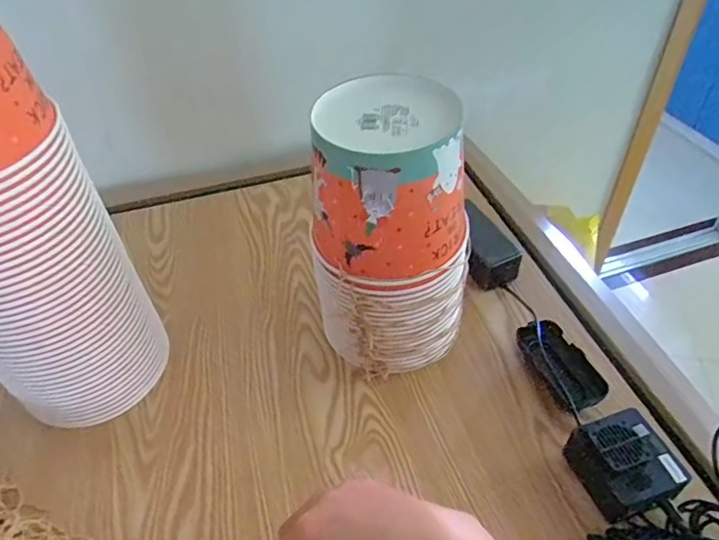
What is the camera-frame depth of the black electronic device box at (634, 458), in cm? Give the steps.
Edges: (591, 421), (651, 508)
Physical size across the line of sight: about 9.6 cm
Size in pixels = sqrt((651 - 591)^2 + (508 - 421)^2) = 106 px
Focal length: about 520 px
Distance = focal length * physical size / size in pixels = 520 * 9.6 / 106 = 47.1 cm
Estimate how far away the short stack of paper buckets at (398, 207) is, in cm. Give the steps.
Edges: (388, 74), (392, 374)
Physical size across the line of sight: about 30.5 cm
Size in pixels = sqrt((392 - 388)^2 + (374 - 74)^2) = 300 px
Distance = focal length * physical size / size in pixels = 520 * 30.5 / 300 = 52.9 cm
